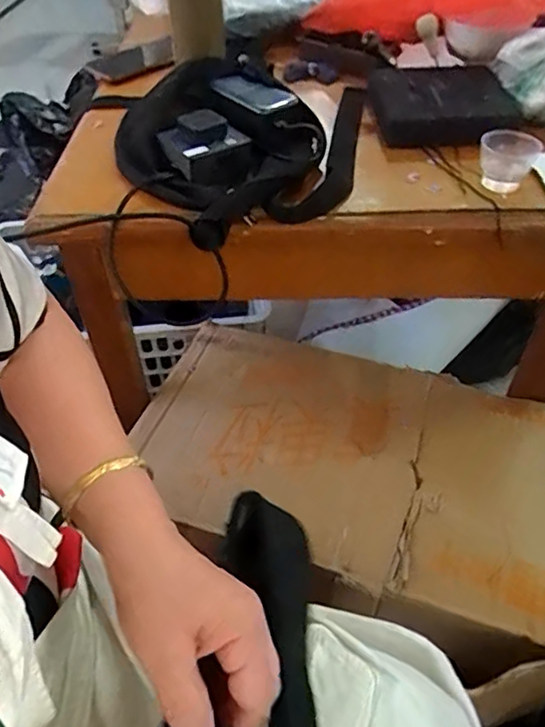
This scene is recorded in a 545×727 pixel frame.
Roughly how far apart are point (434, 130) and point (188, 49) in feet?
1.102

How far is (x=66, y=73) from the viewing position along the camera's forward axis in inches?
87.68

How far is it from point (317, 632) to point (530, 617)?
0.285m

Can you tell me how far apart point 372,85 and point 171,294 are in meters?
0.361

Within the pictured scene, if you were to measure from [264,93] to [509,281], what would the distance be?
33.0 centimetres

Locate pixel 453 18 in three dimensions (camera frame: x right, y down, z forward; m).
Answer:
(0.249, -0.474, 0.795)

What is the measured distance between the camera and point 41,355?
0.373 metres

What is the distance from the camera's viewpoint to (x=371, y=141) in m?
0.642

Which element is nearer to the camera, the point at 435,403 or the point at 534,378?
the point at 435,403

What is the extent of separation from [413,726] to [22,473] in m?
0.305

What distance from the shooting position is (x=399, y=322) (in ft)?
4.123

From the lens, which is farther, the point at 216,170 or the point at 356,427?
the point at 356,427

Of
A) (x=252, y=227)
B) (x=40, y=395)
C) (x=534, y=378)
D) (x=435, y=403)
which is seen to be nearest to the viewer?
(x=40, y=395)

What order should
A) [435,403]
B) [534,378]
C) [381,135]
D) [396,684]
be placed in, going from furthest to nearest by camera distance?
[534,378], [435,403], [381,135], [396,684]

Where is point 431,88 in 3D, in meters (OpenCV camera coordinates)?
(0.180, -0.313, 0.658)

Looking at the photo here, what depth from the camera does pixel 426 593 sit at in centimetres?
60.7

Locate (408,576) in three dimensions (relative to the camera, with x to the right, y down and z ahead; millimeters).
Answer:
(145, 226, 614)

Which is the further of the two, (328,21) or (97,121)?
(328,21)

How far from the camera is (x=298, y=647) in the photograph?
0.383 m

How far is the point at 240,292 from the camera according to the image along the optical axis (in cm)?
62.8

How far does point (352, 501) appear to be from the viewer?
65.5 cm

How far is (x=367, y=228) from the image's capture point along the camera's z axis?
0.552 m

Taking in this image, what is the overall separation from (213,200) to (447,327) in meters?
0.749
